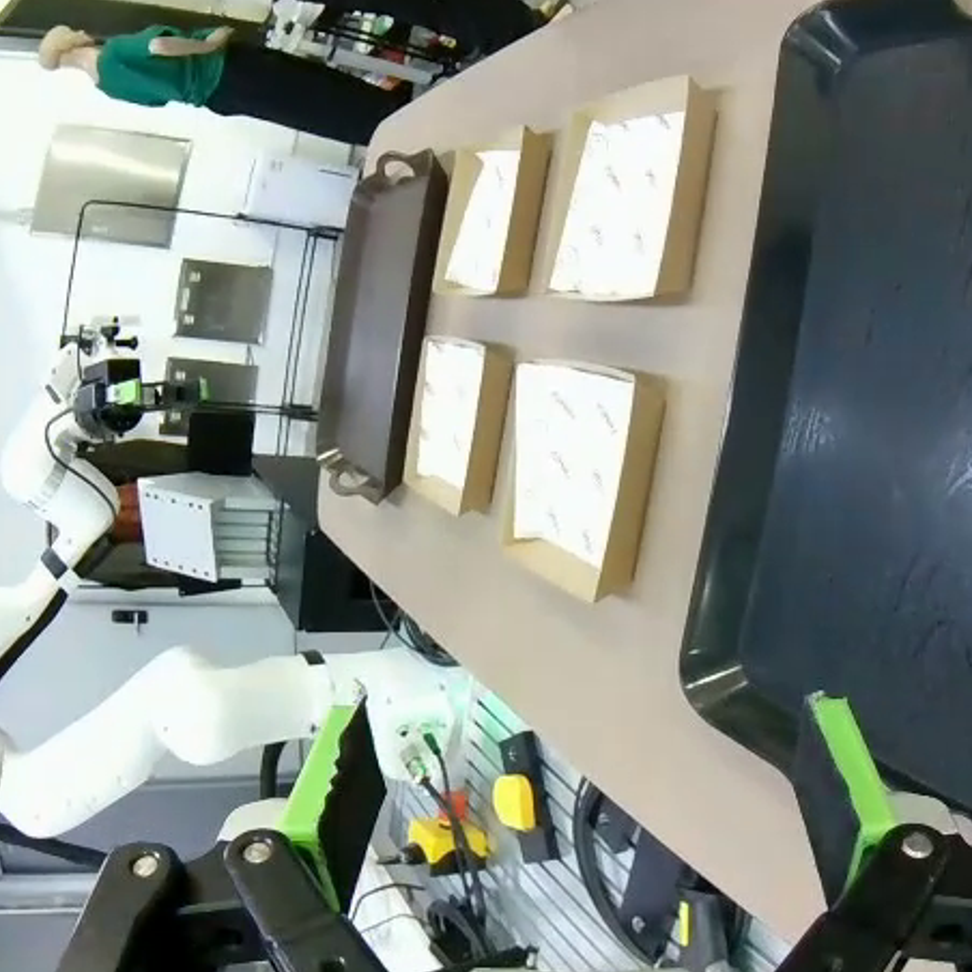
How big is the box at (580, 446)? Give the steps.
Actual size ~ 14.5 cm
Opposite edges: (557, 585), (593, 368)
Apparent size = sqrt((593 - 557)**2 + (585 - 368)**2) = 220 px
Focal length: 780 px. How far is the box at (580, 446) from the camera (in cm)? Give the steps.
Depth = focal length * actual size / apparent size = 780 * 14.5 / 220 = 51.4 cm
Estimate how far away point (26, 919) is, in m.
2.843
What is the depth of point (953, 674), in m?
0.302
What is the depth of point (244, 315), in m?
3.746
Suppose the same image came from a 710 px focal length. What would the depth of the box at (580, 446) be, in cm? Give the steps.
Depth = focal length * actual size / apparent size = 710 * 14.5 / 220 = 46.8 cm
